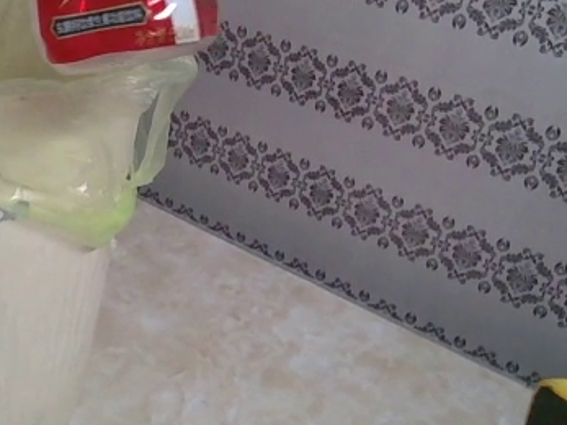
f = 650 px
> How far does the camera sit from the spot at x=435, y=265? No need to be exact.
Approx. 30in
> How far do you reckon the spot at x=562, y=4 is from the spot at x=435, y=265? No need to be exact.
Approx. 12in
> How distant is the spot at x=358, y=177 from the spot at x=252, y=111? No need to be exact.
Approx. 6in
